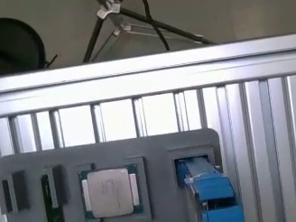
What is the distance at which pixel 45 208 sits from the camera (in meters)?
0.306

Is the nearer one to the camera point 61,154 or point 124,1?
point 61,154

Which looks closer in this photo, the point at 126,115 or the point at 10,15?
the point at 126,115

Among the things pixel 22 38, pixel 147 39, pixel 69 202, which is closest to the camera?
pixel 69 202

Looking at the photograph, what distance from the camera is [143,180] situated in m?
0.318

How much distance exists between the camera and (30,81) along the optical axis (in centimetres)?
35.0

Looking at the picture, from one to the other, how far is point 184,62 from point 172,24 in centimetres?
84.4

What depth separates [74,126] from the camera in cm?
34.3

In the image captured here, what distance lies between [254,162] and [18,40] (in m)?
1.021

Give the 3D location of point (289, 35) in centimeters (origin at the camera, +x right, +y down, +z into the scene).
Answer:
(13.2, -7.1, 33.2)

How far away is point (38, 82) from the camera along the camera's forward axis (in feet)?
1.144

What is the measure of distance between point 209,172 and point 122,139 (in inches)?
5.34

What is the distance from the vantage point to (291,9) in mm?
1121

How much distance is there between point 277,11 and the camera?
1.124 metres

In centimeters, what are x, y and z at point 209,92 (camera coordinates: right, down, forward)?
(5.8, -1.7, 33.4)

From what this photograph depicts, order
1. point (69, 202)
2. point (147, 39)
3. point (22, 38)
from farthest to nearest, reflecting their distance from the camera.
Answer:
point (22, 38) > point (147, 39) > point (69, 202)

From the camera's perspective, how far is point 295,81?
0.328 metres

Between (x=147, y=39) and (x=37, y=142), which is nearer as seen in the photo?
(x=37, y=142)

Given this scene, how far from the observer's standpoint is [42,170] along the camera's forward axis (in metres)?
0.316

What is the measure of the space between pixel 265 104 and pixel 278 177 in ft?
0.231

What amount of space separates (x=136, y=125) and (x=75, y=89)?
66 millimetres

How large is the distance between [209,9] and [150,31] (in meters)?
0.216

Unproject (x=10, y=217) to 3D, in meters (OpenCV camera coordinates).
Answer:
(-0.128, 0.100, 0.336)
